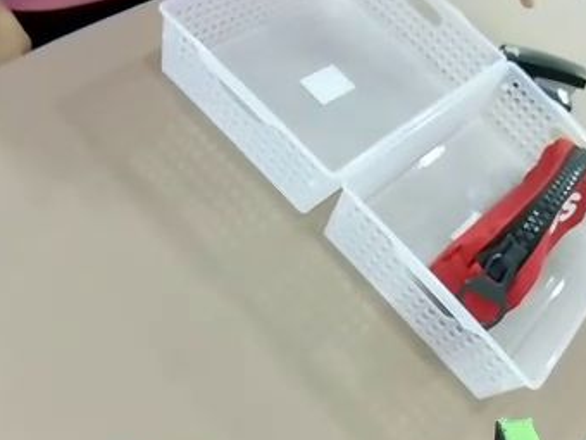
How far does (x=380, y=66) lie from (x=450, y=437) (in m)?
0.387

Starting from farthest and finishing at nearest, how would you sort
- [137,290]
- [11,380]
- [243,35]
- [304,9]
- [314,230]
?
[304,9] > [243,35] > [314,230] > [137,290] > [11,380]

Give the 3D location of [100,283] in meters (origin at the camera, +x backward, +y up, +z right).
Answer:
(-0.441, -0.045, -0.140)

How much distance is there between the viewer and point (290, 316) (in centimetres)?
47.5

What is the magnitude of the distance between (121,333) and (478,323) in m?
0.257

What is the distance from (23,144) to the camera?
47.9 centimetres

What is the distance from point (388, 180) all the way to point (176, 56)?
0.219m

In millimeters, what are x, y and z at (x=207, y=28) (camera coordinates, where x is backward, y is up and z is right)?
(-560, 179, -78)

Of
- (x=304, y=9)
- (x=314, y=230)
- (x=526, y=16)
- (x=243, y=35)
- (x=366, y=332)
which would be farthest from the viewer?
(x=526, y=16)

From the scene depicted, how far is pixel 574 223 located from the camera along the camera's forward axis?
1.857ft

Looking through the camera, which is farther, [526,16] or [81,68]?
[526,16]

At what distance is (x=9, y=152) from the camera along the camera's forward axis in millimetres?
471

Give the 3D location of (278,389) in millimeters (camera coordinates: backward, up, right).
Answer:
(-443, -122, -10)

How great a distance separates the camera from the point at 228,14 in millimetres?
569

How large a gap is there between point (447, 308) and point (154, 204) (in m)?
0.241

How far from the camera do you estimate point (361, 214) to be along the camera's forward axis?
46.1 centimetres

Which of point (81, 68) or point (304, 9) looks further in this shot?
point (304, 9)

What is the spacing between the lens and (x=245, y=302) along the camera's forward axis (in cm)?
46.9

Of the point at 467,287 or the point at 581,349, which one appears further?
the point at 581,349

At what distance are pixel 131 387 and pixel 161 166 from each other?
0.187 meters

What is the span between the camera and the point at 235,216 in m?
0.506

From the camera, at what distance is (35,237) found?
44.3 cm

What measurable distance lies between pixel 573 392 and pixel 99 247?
43.3cm
